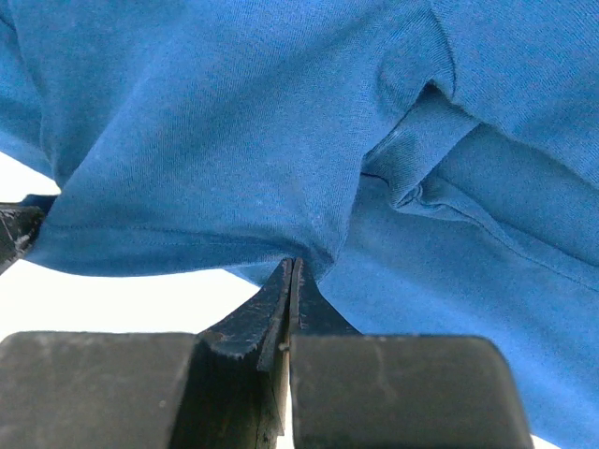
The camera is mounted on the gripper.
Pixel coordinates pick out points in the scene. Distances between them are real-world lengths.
need distance the spot at (494, 184) to the spot at (166, 132) Around 13.1 cm
How far does the camera sit from the spot at (318, 125)? Around 13.0 cm
So how far is the spot at (523, 173) from the spot at (318, 125)? Around 8.5 cm
Is it more than 28 cm from the camera to the spot at (166, 132)? No
What's the spatial distance between the spot at (88, 201) and the spot at (580, 74)? Around 19.0 cm
What's the camera's distance to the spot at (523, 173)? Around 14.5 cm
Is the spot at (488, 204) less than 6.5 cm from the camera? No
